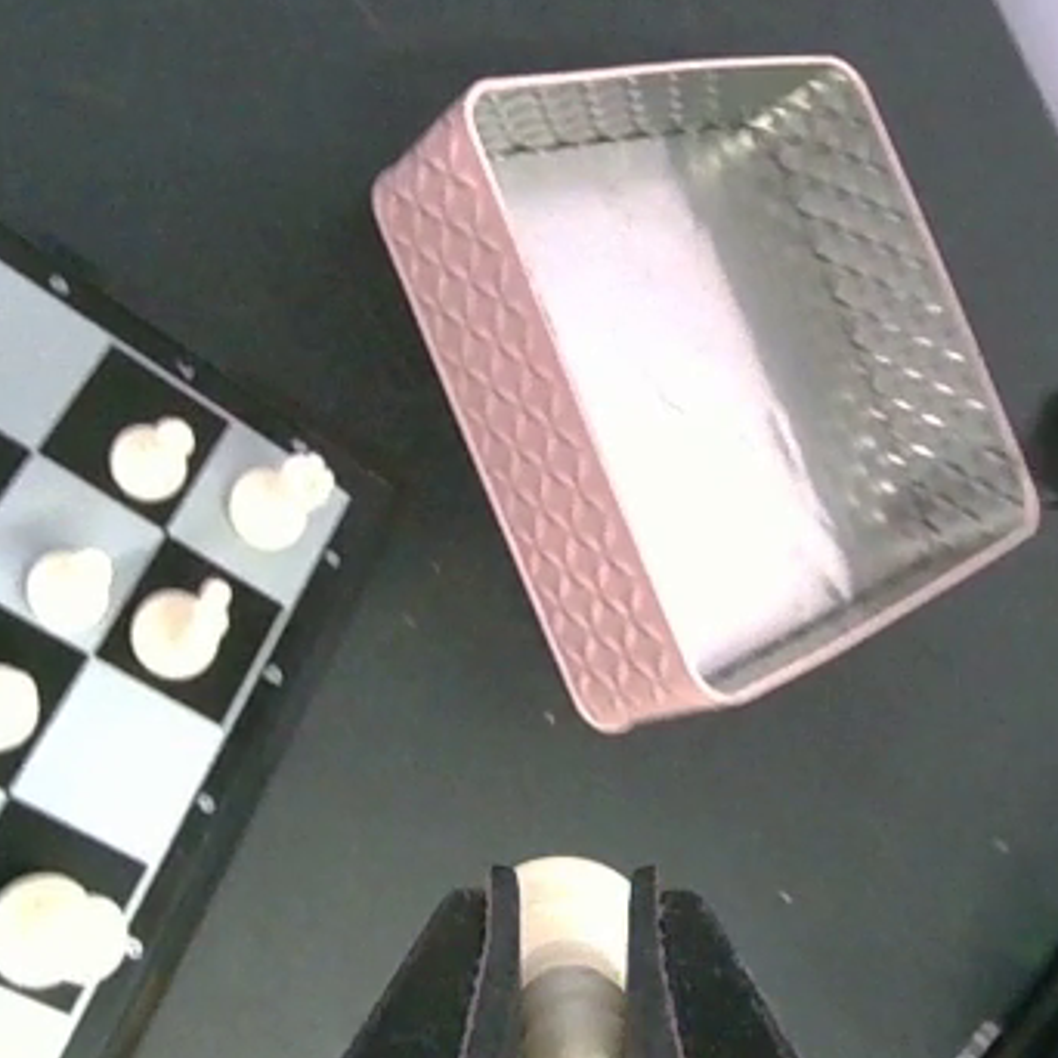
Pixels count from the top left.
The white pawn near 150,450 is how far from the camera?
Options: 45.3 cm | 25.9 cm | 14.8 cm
25.9 cm
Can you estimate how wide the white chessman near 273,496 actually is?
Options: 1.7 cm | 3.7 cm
1.7 cm
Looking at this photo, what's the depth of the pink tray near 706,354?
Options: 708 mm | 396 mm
396 mm
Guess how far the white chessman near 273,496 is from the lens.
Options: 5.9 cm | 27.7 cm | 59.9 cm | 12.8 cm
27.7 cm
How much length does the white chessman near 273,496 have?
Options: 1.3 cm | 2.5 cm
2.5 cm
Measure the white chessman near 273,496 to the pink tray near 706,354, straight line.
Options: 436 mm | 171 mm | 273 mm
171 mm
